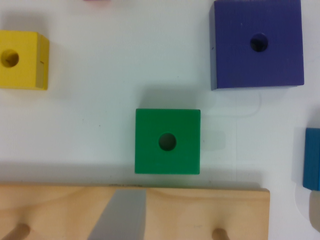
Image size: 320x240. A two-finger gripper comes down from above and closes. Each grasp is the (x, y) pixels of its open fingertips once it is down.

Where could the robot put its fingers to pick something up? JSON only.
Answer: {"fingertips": [[125, 140], [209, 140]]}

